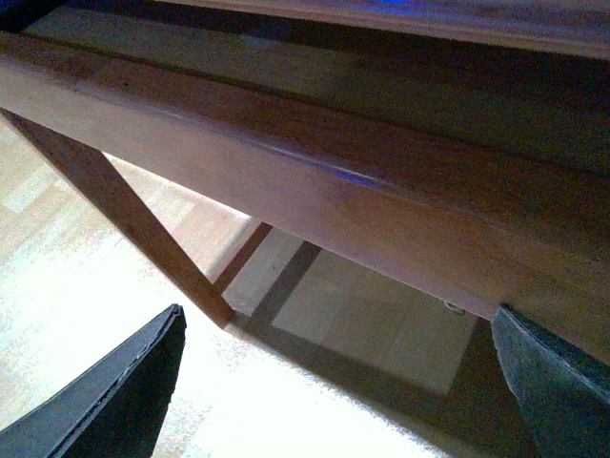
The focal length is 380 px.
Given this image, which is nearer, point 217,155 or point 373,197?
point 373,197

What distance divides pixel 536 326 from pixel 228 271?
728 millimetres

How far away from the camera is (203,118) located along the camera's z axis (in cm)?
11.8

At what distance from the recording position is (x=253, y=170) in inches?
4.71

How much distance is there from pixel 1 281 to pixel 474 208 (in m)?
1.268

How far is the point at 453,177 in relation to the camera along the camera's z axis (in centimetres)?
8.8

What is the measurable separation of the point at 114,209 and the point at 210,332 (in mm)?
404

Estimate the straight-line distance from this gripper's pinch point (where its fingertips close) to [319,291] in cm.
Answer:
73.3

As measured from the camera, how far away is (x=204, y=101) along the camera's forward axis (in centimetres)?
12.4

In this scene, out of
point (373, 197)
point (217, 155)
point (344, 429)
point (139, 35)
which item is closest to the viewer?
point (373, 197)

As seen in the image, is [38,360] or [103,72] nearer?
[103,72]

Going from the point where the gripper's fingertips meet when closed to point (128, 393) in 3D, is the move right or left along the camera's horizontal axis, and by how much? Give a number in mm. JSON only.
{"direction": "left", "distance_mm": 42}

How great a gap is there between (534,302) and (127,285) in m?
0.976

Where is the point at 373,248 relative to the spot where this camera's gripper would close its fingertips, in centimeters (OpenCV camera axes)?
(1.3, -1.8, 1.5)

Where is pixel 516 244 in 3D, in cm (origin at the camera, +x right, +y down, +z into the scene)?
(4.6, 0.2, 8.3)

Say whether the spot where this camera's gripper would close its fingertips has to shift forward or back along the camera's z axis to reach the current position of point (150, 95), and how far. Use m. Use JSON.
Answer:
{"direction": "forward", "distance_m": 0.032}

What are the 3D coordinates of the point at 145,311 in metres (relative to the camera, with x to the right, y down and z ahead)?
(-0.371, 0.181, 0.877)

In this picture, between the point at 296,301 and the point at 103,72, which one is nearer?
the point at 103,72

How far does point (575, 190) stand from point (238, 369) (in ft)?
2.487

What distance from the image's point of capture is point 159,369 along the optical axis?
0.277 feet

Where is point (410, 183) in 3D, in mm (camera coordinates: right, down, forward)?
(25, -12, 89)

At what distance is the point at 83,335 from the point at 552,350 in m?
0.995

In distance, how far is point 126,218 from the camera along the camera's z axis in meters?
0.520

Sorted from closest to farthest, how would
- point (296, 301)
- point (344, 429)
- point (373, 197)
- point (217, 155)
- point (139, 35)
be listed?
point (373, 197) < point (217, 155) < point (139, 35) < point (344, 429) < point (296, 301)

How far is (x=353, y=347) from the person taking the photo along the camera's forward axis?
74.2 cm

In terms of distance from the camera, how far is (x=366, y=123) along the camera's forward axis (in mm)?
104

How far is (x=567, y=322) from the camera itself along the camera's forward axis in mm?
94
